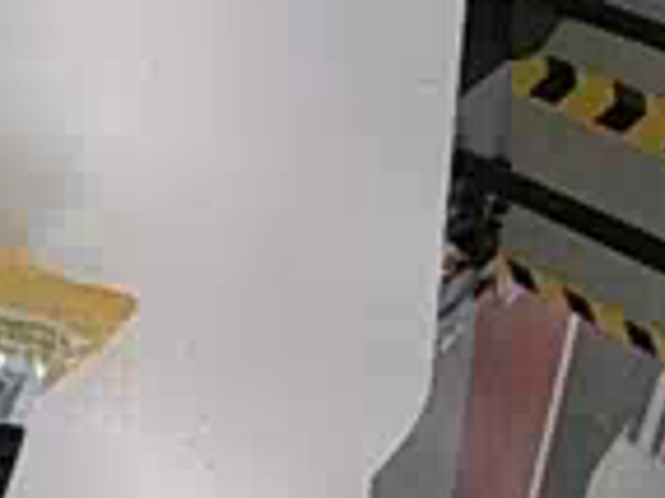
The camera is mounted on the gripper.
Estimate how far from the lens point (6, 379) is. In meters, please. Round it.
From the viewpoint of this photo, point (6, 379) is 0.3 m away.
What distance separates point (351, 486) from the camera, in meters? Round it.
In camera coordinates, point (351, 486) has a depth of 0.7 m.
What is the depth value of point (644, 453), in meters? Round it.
The distance from the camera to point (644, 453) comes out to 6.4 m.
